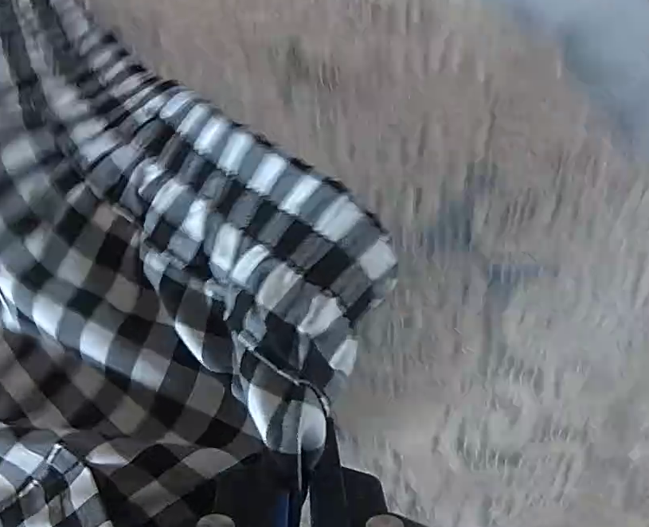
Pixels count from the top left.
Between the surface at (370, 178) and the surface at (254, 414), the one closer to the camera is the surface at (254, 414).
Between the surface at (21, 415) and the surface at (262, 231), the distance is 4.2 inches.
The surface at (86, 215) appears at a camera distance of 6.3 inches.
Measured from the camera, the surface at (572, 365) is 5.4 inches away.
